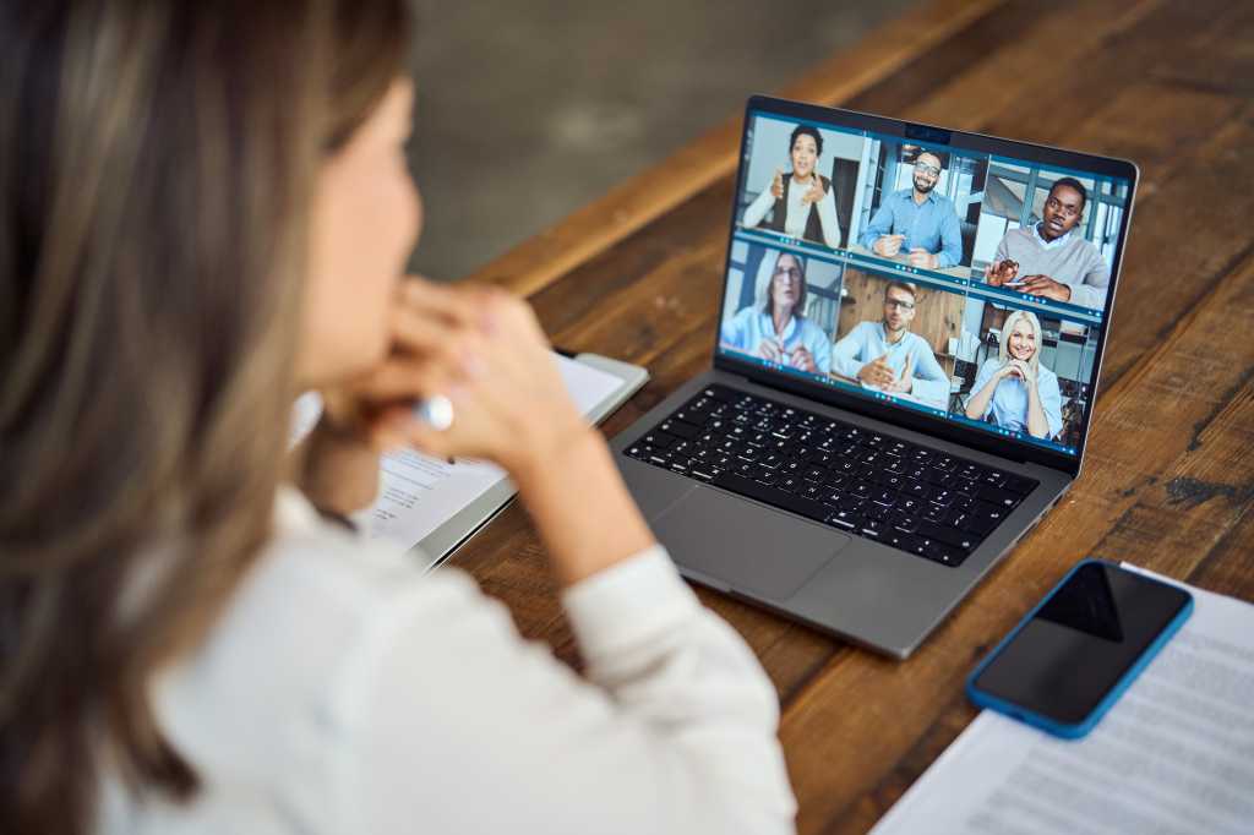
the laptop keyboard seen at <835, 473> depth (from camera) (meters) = 1.477
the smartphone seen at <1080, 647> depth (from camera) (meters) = 1.319
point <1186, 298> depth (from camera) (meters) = 1.681
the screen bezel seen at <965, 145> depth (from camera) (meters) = 1.454
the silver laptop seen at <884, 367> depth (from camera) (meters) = 1.505
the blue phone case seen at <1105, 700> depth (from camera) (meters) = 1.279
